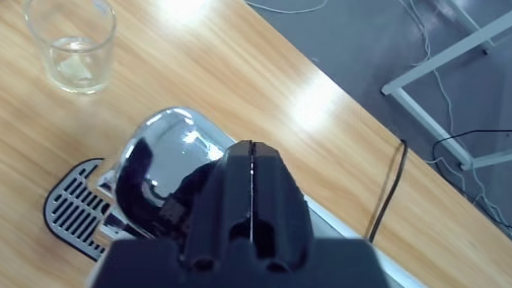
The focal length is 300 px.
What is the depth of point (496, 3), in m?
2.782
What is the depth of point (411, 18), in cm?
210.9
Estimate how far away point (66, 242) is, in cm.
26.3
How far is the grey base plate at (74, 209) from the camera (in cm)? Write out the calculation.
Real size ≈ 7.4 cm
Edge pixels: (72, 245), (80, 163)
Size in pixels = sqrt((80 - 72)^2 + (245 - 163)^2) = 82 px
Depth = focal length * real size / size in pixels = 300 * 7.4 / 82 = 27.1 cm
